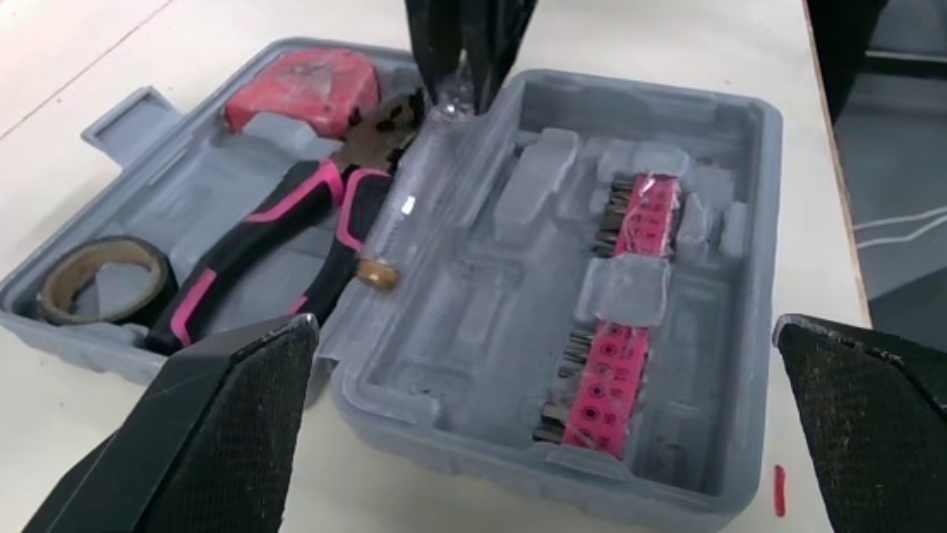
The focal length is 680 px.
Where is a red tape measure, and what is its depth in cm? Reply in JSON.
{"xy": [299, 91], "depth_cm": 30.7}
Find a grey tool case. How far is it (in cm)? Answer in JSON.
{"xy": [484, 304], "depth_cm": 22.6}
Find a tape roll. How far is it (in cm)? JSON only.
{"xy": [60, 293], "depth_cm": 23.0}
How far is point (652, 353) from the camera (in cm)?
20.9
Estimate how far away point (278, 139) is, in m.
0.289
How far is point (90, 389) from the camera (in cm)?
21.3
